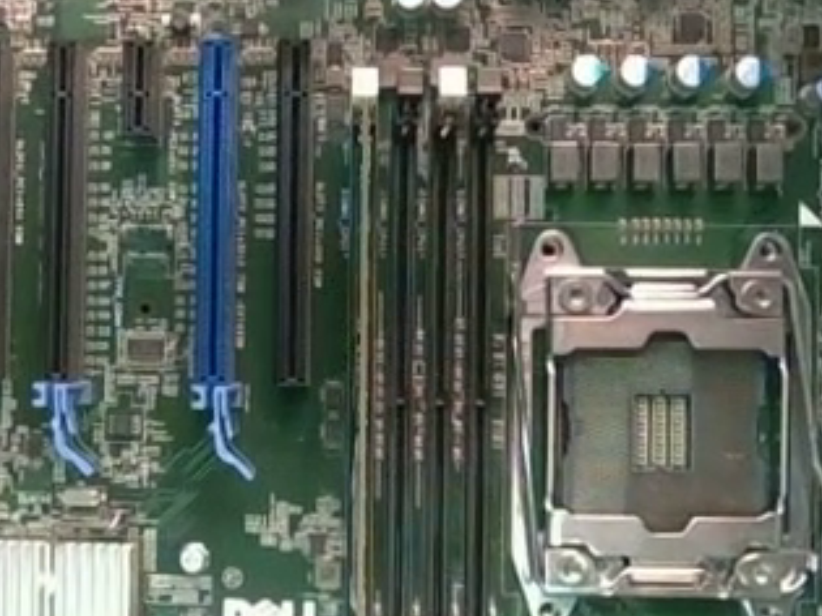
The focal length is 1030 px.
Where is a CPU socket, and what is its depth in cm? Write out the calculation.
Pixel: (658, 452)
Endpoints: (660, 595), (664, 268)
Apparent size = sqrt((664 - 660)**2 + (595 - 268)**2) = 327 px
Actual size ~ 8.4 cm
Distance = focal length * actual size / apparent size = 1030 * 8.4 / 327 = 26.5 cm
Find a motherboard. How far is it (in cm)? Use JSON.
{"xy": [457, 301], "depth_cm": 27.2}
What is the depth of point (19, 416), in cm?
28.0
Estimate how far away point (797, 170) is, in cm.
26.9
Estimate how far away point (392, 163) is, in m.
0.27
